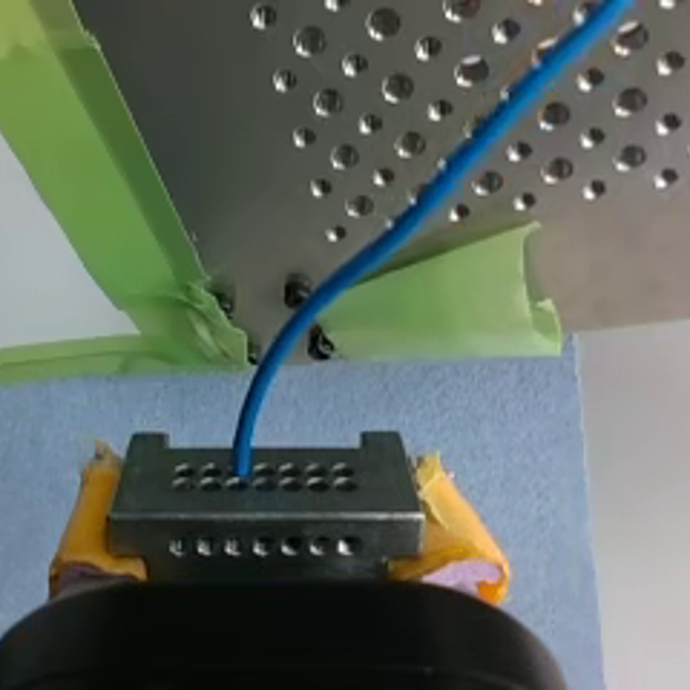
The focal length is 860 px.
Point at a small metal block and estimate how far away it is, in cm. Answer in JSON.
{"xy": [314, 518], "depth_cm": 10.6}
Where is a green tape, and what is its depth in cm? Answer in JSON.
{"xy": [444, 309], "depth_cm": 29.6}
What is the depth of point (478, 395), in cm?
40.2
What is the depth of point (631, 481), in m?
0.498
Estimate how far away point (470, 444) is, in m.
0.421
